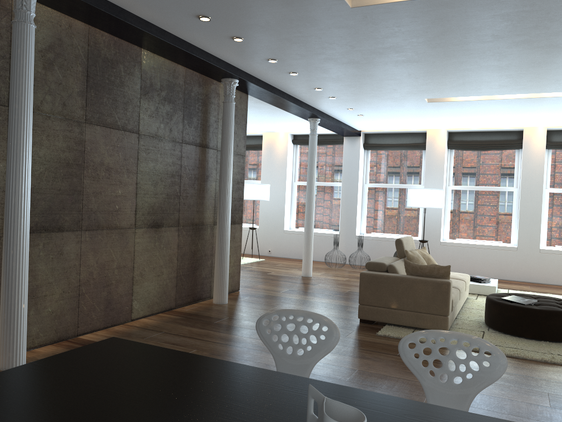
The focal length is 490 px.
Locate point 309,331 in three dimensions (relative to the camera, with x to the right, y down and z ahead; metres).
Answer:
(0.13, 0.56, 2.30)

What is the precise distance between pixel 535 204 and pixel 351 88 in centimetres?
496

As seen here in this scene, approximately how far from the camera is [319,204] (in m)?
11.8

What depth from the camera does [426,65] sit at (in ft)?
18.6

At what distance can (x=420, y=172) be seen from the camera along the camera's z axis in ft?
35.6

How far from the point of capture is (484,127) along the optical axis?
967 cm

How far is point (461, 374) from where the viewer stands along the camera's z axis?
2013 millimetres

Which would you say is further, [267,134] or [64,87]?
[267,134]

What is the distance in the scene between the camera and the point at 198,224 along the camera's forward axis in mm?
6297

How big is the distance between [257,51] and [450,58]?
2103mm

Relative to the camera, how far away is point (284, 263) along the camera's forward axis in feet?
35.3

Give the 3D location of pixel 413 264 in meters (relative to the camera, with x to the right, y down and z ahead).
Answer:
(1.48, 0.60, 5.52)

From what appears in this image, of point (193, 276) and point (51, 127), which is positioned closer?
point (51, 127)

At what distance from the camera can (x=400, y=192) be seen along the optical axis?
1100 centimetres

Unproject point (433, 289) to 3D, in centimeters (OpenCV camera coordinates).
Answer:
(165, 85, 532)

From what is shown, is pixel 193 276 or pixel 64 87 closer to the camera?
pixel 64 87

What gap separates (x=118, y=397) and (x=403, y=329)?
4.36 meters

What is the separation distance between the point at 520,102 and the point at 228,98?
4.39 meters

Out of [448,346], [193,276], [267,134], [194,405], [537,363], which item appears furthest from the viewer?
[267,134]

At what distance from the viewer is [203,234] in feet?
21.0

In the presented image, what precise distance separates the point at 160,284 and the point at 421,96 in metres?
4.57

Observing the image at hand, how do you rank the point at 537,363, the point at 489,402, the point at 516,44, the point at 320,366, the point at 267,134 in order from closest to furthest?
the point at 489,402, the point at 320,366, the point at 537,363, the point at 516,44, the point at 267,134

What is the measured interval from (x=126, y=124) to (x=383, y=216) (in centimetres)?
732
